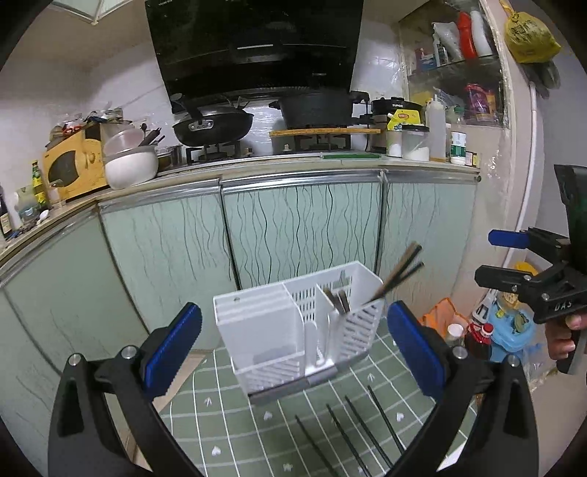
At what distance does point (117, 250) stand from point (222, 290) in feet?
1.309

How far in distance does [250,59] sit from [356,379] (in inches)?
45.52

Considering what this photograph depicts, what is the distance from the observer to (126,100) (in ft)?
2.705

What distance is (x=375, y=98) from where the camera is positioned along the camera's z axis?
97.4cm

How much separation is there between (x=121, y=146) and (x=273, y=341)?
685 millimetres

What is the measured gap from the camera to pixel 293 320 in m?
0.283

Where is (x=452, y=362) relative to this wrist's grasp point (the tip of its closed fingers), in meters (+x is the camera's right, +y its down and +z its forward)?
(0.058, 0.008, -0.073)

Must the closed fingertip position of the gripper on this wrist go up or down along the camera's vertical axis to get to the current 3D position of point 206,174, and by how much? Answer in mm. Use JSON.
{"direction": "up", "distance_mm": 216}

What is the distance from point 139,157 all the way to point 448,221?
1.020 metres

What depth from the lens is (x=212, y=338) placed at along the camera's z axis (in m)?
0.790

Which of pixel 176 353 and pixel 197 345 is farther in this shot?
pixel 197 345

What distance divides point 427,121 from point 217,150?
874mm

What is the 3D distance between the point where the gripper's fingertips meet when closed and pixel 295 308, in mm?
155

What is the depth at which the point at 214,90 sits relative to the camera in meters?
0.844

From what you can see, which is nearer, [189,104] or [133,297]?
[189,104]

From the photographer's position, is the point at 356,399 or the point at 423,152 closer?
the point at 356,399

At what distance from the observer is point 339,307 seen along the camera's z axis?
300mm

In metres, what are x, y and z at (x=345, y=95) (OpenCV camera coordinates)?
(0.193, -0.542, 0.684)

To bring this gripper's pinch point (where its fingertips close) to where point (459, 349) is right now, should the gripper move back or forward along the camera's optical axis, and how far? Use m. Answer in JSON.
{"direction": "back", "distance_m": 0.070}

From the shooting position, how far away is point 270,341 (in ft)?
0.936

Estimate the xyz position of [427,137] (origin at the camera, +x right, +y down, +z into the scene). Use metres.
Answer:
(0.457, -0.359, 0.607)

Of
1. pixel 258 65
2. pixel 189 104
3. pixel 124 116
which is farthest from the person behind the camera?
pixel 124 116

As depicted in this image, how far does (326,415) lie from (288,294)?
0.217m

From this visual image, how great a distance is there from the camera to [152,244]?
1.976ft

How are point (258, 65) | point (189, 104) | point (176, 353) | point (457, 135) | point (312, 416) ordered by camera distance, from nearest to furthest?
1. point (176, 353)
2. point (312, 416)
3. point (189, 104)
4. point (457, 135)
5. point (258, 65)

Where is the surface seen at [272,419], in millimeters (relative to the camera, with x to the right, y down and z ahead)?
(-33, 282, 280)

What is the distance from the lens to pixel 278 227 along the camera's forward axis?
2.053 feet
